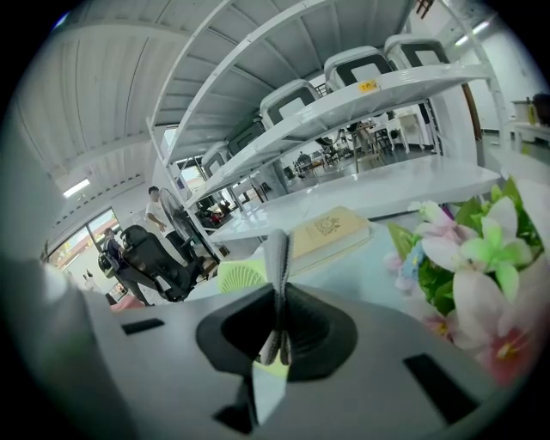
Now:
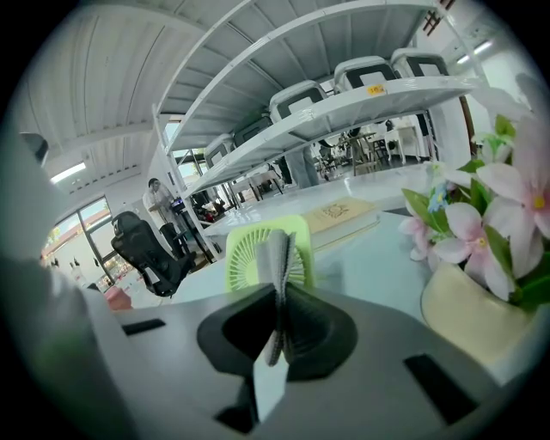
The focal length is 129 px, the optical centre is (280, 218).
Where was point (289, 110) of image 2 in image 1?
[280, 114]
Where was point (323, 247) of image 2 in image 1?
[316, 263]
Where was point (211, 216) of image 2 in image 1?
[217, 217]
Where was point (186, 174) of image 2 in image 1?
[190, 177]
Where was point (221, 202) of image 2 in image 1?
[226, 203]
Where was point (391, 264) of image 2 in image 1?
[376, 290]
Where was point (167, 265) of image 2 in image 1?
[176, 272]
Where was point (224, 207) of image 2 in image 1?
[230, 208]
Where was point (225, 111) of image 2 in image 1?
[218, 118]
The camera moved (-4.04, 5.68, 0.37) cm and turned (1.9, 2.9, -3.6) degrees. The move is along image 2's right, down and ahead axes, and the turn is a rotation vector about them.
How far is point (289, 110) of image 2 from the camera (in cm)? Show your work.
Same point in image 1: (280, 114)
Lens distortion: too large to triangulate
Estimated depth ≈ 55.0 cm
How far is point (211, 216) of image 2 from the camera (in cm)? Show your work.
Same point in image 1: (217, 217)
Lens distortion: small
Without the rotation = (217, 217) rotated by (-1.9, -2.9, 3.6) degrees = (209, 217)
Shift in x = 209 - 211 = -2 px, too small to triangulate
Estimated depth ≈ 411.5 cm
